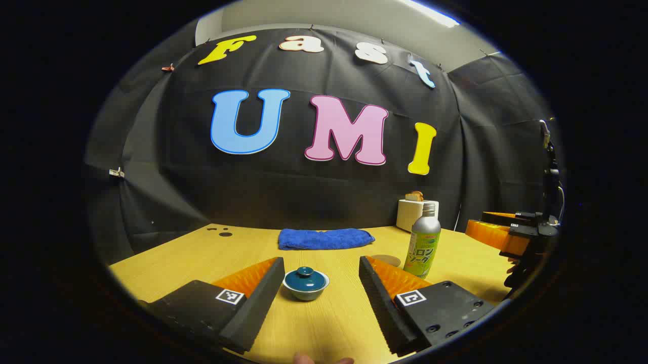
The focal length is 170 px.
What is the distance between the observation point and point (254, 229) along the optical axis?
24.76 inches

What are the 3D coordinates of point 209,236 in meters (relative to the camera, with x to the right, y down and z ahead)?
(-0.414, 0.203, 0.454)

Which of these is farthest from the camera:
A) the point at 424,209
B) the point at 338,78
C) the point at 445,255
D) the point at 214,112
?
the point at 338,78

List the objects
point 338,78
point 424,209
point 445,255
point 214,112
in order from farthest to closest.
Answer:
point 338,78 → point 214,112 → point 445,255 → point 424,209

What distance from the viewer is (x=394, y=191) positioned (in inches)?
28.10

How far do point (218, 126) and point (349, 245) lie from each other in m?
0.707

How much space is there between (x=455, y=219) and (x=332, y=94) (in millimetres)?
1023

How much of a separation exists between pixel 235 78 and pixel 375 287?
88.3cm

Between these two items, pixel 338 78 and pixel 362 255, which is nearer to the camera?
pixel 362 255

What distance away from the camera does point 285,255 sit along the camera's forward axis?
415mm

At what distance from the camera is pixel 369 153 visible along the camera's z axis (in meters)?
0.648

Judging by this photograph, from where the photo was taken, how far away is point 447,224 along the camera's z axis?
72.2 cm

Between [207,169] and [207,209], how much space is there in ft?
0.658

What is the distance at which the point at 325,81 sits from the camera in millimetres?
583

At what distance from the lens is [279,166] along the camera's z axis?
0.605m

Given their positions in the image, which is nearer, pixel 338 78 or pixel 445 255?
pixel 445 255

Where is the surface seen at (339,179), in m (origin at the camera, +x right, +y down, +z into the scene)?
(0.067, -0.039, 0.660)

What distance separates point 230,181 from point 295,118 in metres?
0.388

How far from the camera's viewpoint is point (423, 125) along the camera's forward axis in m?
0.644

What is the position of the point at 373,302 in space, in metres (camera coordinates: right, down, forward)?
(0.035, 0.092, 0.082)

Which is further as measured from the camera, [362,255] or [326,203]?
[326,203]

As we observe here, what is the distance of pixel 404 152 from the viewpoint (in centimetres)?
67.4

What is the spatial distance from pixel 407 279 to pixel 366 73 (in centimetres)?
91.1
